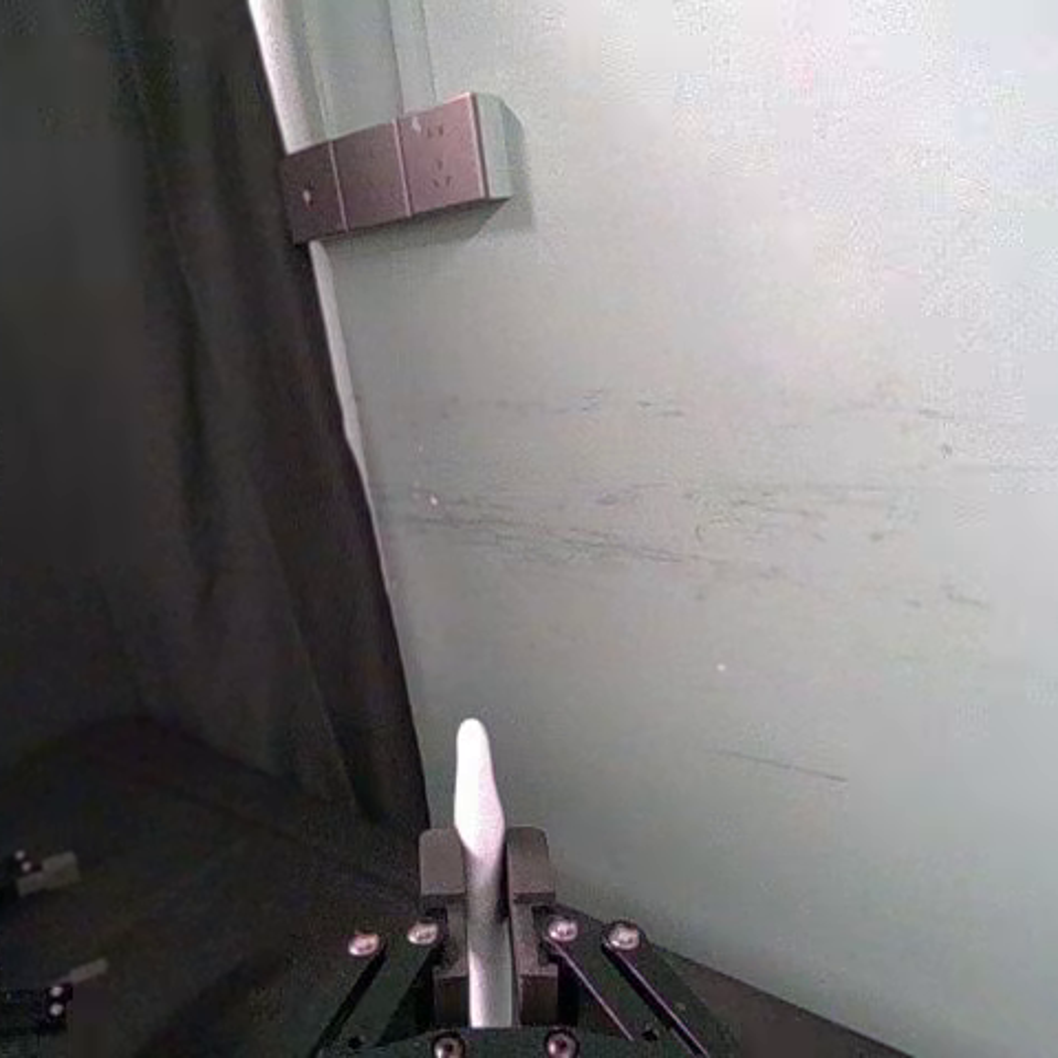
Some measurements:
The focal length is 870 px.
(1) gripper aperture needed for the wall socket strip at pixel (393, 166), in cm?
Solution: around 9 centimetres
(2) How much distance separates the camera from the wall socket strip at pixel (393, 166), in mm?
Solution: around 804 millimetres
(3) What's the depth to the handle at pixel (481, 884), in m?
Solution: around 0.15 metres
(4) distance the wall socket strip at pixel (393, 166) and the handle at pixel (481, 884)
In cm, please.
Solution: around 77 centimetres
